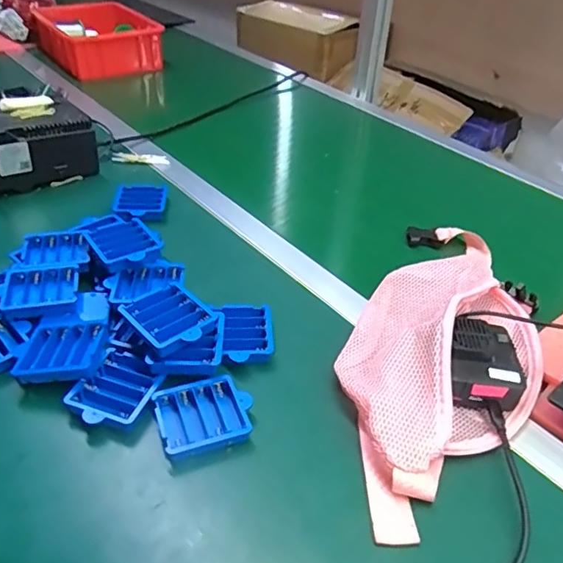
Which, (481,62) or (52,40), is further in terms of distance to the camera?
(481,62)

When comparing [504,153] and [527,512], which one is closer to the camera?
[527,512]

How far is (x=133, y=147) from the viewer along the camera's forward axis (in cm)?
84.3

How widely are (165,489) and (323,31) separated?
155.3 cm

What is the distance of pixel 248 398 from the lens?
1.476 ft

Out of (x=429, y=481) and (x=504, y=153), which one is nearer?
(x=429, y=481)

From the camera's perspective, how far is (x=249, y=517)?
1.269ft

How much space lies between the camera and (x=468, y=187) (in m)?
1.150

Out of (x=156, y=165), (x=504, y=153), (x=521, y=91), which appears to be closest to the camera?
(x=156, y=165)

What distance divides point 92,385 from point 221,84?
927 millimetres

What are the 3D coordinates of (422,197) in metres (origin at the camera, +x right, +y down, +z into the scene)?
(0.309, -0.184, 1.194)

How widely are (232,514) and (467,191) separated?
947 mm

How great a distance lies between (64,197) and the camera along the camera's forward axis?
734 millimetres

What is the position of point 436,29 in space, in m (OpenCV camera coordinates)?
(0.484, -0.786, 1.710)

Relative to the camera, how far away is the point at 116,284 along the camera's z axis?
537 mm

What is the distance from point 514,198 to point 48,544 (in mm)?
1057

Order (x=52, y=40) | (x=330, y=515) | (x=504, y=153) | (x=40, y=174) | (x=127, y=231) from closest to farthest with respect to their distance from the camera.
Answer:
1. (x=330, y=515)
2. (x=127, y=231)
3. (x=40, y=174)
4. (x=52, y=40)
5. (x=504, y=153)

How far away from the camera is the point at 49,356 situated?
1.541 feet

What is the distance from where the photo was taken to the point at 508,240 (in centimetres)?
115.4

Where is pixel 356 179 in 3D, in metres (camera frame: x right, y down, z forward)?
(0.167, -0.225, 1.210)

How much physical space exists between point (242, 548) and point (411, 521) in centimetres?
12.2

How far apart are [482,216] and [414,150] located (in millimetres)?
204

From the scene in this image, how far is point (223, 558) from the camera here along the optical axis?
0.363m
